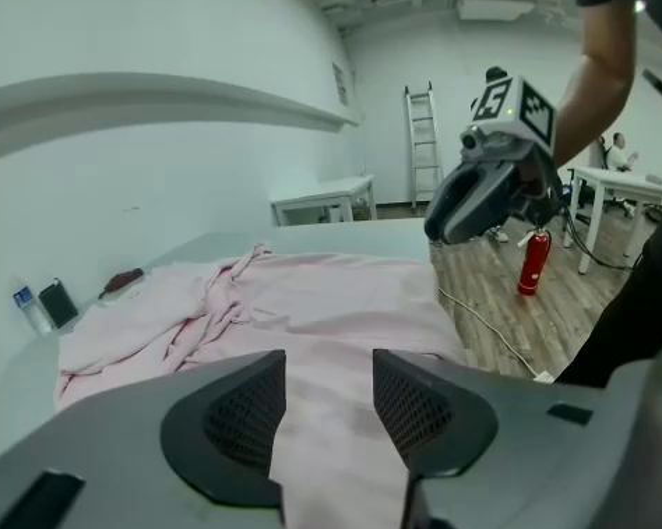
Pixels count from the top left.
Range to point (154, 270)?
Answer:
581 mm.
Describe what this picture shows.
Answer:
A gripper's two jaws point at a crumpled cloth on a table, while a person holds another gripper with square markers on it at the right, in a room with a ladder and other tables.
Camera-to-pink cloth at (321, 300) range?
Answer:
315 mm.
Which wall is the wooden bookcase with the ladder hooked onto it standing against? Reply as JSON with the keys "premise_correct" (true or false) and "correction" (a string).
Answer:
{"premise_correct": false, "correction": "The ladder is not hooked onto a wooden bookcase; it stands upright by the plain back wall."}
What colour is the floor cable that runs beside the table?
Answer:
White
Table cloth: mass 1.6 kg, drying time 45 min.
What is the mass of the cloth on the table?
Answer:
1.6 kg
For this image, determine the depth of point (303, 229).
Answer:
679 mm.
